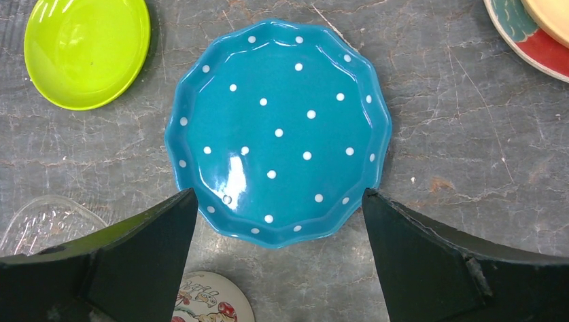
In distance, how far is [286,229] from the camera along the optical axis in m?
0.256

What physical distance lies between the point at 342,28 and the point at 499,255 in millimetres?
250

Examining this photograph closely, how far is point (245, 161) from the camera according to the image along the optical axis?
26.9 cm

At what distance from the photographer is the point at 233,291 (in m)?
0.261

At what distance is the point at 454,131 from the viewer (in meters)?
0.249

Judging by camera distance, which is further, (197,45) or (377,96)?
(197,45)

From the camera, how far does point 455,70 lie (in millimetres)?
252

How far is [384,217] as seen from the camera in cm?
11.9

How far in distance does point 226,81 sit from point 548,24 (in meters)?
0.253

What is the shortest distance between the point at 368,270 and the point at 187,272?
17.0 cm

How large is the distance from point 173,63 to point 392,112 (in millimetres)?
220

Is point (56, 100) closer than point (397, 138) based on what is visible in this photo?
No

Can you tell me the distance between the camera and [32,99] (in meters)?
0.329

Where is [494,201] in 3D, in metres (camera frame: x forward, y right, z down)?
(0.240, 0.172, 0.033)

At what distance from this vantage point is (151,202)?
0.295 metres

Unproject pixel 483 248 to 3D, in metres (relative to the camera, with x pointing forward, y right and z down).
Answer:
(0.074, 0.050, 0.022)

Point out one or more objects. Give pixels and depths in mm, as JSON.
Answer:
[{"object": "blue dotted plate", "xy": [277, 130], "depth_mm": 266}]

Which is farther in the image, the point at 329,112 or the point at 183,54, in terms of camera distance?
the point at 183,54
